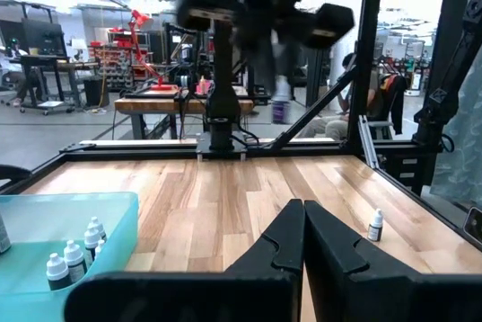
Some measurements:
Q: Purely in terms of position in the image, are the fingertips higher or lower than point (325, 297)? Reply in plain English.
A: The fingertips are higher in the image.
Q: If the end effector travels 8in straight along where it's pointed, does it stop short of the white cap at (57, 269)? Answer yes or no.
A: No
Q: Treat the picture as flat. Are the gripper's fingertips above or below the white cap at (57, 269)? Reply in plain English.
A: In the picture, the gripper's fingertips are above the white cap at (57, 269).
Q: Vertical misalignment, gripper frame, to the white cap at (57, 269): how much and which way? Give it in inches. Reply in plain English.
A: A correction of 6.2in down.
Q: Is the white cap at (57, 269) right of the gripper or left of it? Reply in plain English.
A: Left, judging by the image.
